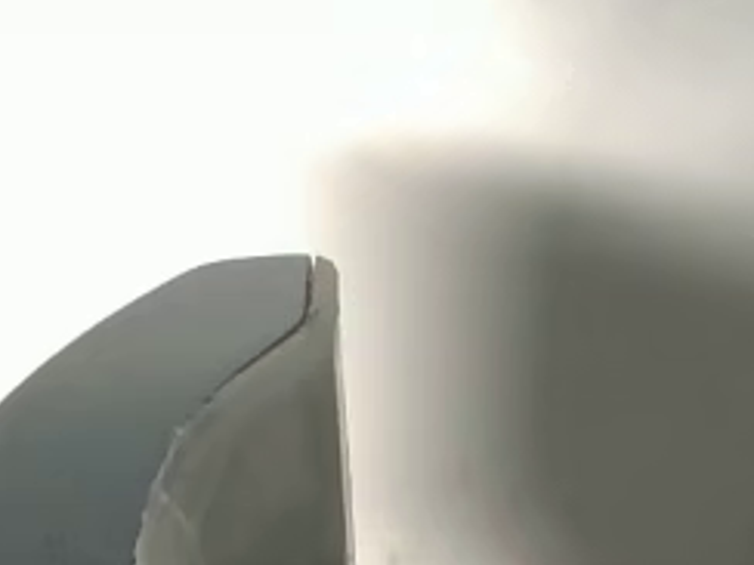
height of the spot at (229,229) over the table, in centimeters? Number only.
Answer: 0.0
